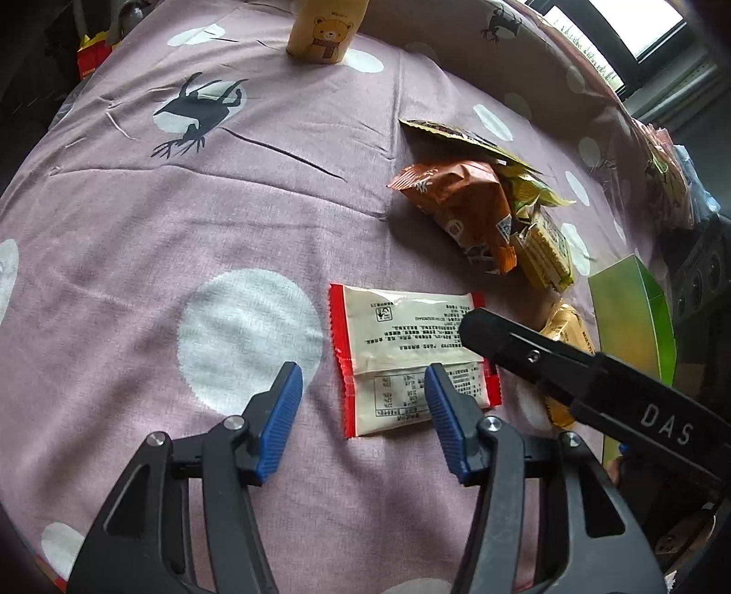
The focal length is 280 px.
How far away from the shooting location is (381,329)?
13.7cm

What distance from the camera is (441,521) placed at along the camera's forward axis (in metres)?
0.110

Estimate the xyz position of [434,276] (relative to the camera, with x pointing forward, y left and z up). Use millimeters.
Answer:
(166, -41, 13)

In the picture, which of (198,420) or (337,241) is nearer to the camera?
(198,420)

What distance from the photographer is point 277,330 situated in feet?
0.400

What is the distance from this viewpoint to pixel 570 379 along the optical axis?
0.066 m

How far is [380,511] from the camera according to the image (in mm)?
104

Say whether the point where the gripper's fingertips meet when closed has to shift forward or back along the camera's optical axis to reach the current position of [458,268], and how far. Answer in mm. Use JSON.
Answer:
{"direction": "forward", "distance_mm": 45}

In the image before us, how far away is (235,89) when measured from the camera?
0.509 feet

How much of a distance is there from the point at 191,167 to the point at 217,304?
0.086m

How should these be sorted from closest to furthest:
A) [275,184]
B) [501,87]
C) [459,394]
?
[459,394]
[275,184]
[501,87]

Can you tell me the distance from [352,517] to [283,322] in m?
0.098

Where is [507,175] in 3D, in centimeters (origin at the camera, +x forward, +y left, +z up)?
(18.6, -11.1, 9.8)

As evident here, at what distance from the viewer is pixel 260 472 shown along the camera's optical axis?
0.202 feet

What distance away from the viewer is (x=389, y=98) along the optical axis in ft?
0.721

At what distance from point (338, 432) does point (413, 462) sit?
4.2cm

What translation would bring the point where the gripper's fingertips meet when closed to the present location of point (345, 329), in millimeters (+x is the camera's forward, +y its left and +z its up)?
(2, 10, 20)

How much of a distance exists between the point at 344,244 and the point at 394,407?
89 millimetres

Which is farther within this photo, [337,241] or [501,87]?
[501,87]

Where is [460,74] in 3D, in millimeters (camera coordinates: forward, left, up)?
(342, -158, 379)

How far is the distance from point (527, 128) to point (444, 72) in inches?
6.49

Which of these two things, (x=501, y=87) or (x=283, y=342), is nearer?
(x=283, y=342)

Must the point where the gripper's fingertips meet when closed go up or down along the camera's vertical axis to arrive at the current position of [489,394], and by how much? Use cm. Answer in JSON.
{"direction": "down", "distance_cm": 2.1}

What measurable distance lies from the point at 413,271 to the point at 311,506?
0.443 ft

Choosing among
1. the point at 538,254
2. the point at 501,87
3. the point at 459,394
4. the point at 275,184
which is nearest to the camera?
the point at 459,394

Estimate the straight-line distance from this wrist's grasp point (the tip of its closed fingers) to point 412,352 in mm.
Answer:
24

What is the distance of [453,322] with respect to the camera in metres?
0.150
